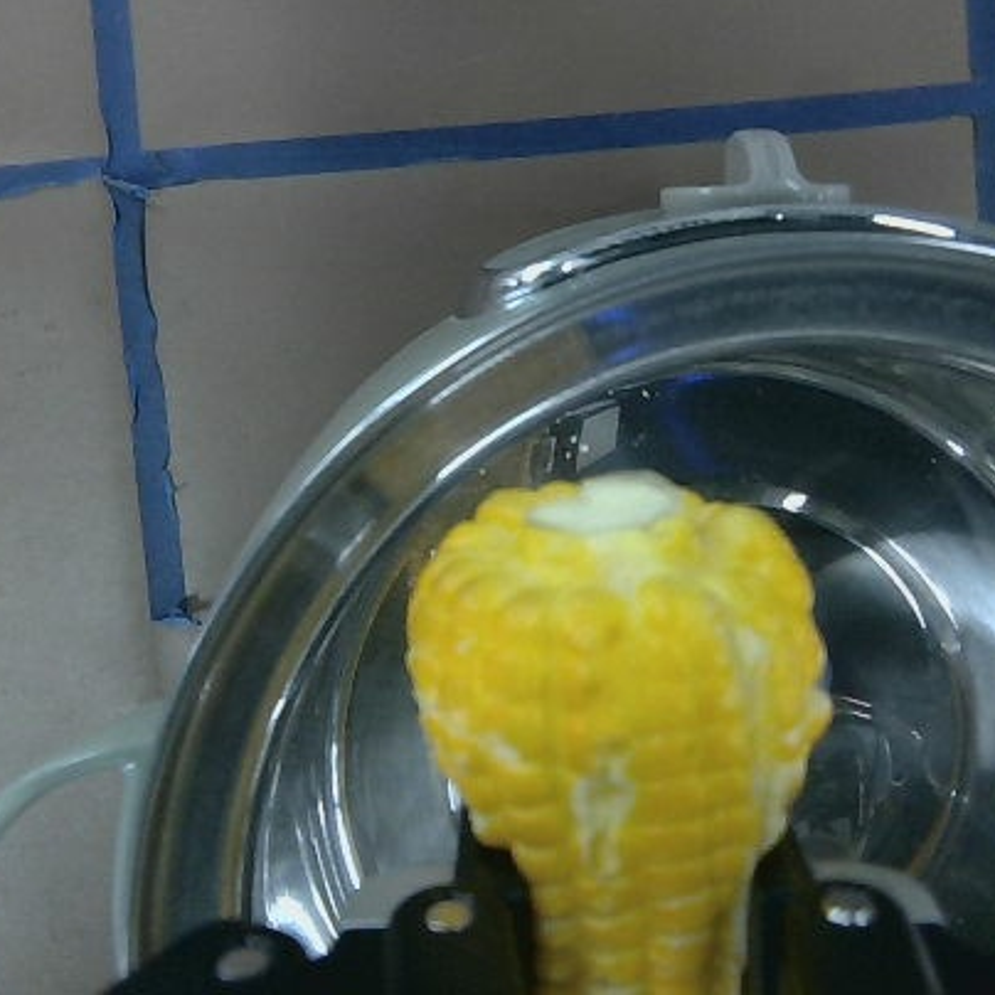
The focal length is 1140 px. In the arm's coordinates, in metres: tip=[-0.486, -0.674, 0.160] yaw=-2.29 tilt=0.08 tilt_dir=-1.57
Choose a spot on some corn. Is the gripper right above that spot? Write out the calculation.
Corn: pixel (619, 651)
Going straight down, the gripper lands at: (612, 816)
Gap right in the image ~ -0.004 m
Gap up in the image ~ 0.035 m
Image right, in the arm's axes = (cos(yaw), sin(yaw)) = (cos(-2.29), sin(-2.29)) = (-0.659, -0.752)
Image up, in the arm's axes = (-sin(yaw), cos(yaw)) = (0.752, -0.659)
Move = gap right * image right + gap up * image up = -0.004 * (-0.659, -0.752) + 0.035 * (0.752, -0.659) = (0.029, -0.020) m
Target = tip + move = (-0.486, -0.674) + (0.029, -0.020) = (-0.457, -0.694) m
Length of the move = sqrt(0.029**2 + (-0.020)**2) = 0.035 m
Lined up (within 0.02 m)? 0.035 >= 0.02, so no
